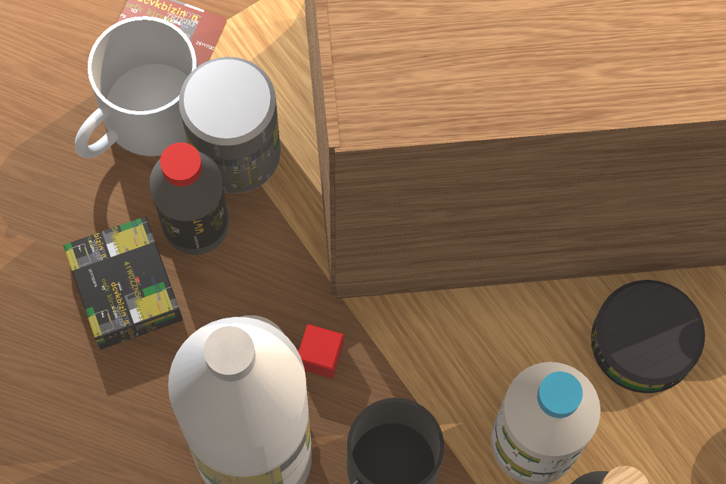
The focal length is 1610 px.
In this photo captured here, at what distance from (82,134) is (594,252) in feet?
1.342

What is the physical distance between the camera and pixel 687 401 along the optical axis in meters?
1.264

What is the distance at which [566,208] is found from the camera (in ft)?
3.725

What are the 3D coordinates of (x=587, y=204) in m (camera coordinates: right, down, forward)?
(0.158, -0.026, 1.132)

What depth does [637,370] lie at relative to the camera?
1235mm

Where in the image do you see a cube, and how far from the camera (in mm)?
(321, 350), 1244 mm

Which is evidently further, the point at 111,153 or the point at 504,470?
the point at 111,153

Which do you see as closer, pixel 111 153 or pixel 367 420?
pixel 367 420

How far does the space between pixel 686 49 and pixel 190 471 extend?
50.3cm

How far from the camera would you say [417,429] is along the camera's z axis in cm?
124.4

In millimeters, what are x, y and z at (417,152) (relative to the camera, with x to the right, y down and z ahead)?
(34, -56, 1010)

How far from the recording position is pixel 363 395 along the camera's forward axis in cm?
126.3

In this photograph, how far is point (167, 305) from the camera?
1.255 m

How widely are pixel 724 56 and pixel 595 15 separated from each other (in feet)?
0.282

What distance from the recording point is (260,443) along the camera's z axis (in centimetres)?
101.2

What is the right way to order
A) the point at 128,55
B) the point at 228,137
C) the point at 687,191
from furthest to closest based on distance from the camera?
the point at 128,55
the point at 228,137
the point at 687,191

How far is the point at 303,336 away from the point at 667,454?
0.297 m

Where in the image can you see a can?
(647, 336)

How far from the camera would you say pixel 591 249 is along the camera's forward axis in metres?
1.229
